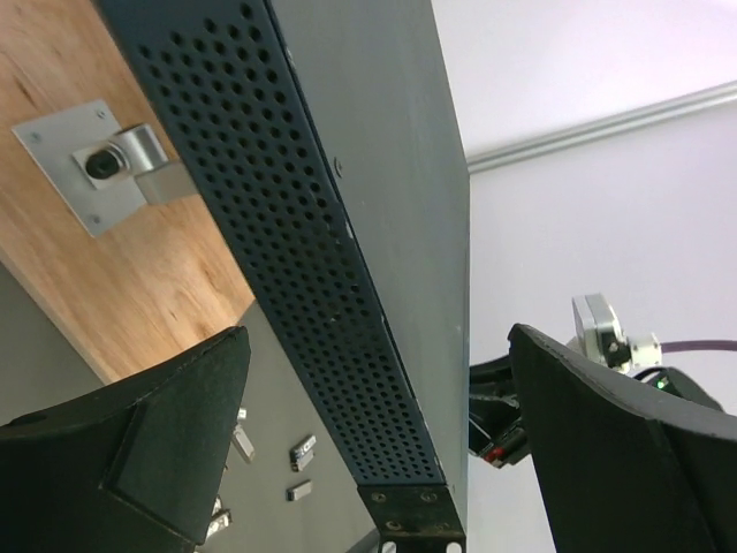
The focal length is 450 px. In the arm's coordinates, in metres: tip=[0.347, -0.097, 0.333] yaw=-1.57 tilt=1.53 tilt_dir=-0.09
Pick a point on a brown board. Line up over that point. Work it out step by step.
Brown board: pixel (134, 294)
Going straight down, the gripper lands at: (362, 338)
Offset right in the picture ≈ 0.096 m, ignoring height (the point only appears left of the landing spot because of the viewpoint)
Offset up in the picture ≈ 0.151 m
Picture right, in the arm's axes = (cos(yaw), sin(yaw)) = (cos(-1.57), sin(-1.57)) = (0.001, -1.000)
Picture up, in the arm's axes = (-sin(yaw), cos(yaw)) = (1.000, 0.001)
Move = offset right * picture right + offset up * picture up = 0.096 * (0.001, -1.000) + 0.151 * (1.000, 0.001) = (0.151, -0.096) m
Target = tip + move = (0.347, -0.097) + (0.151, -0.096) = (0.498, -0.193) m
Distance to move = sqrt(0.151^2 + (-0.096)^2) = 0.179 m
Already lined up (within 0.02 m)? 0.179 >= 0.02, so no
